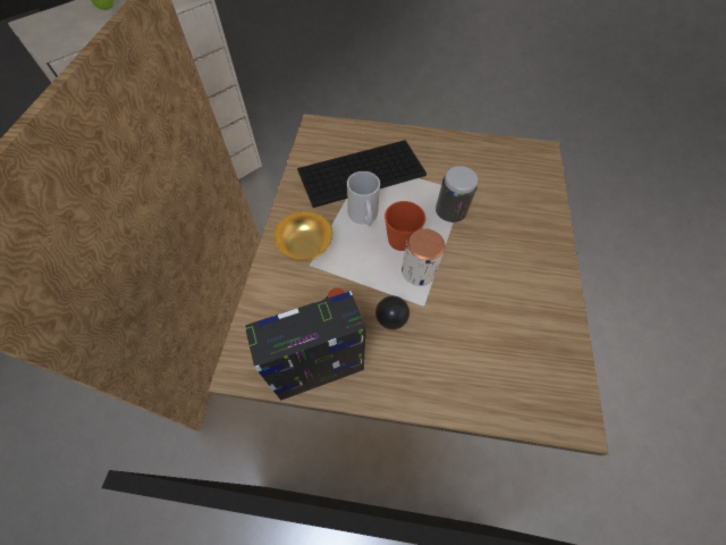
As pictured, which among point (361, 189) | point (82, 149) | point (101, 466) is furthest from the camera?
point (101, 466)

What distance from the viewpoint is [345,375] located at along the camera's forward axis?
2.317 ft

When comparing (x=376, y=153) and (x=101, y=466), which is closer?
(x=376, y=153)

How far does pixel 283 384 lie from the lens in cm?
61.8

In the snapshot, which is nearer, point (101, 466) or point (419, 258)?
point (419, 258)

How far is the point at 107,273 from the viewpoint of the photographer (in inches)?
31.59

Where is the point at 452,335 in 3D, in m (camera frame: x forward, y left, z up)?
(0.760, -0.177, -0.125)

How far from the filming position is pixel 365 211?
857mm

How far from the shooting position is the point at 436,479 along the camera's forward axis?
128.7 centimetres

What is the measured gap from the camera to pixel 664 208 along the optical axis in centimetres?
189.8

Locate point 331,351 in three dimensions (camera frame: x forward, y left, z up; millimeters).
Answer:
(572, 47, -118)

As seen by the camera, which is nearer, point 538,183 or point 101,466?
point 538,183

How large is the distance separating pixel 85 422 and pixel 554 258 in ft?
5.268

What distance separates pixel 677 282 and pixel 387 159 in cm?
153.6

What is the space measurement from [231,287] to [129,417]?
577 mm

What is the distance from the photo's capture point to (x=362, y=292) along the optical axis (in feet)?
2.645

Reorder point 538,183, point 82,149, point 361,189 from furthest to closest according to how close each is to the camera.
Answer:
1. point 538,183
2. point 361,189
3. point 82,149

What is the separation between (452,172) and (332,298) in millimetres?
435

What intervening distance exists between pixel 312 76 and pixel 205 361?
189.0cm

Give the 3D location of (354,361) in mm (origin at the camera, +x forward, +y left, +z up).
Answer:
(656, 15, -153)

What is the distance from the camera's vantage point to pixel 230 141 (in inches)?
69.22

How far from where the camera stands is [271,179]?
1.960 meters

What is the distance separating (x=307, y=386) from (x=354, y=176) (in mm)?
454
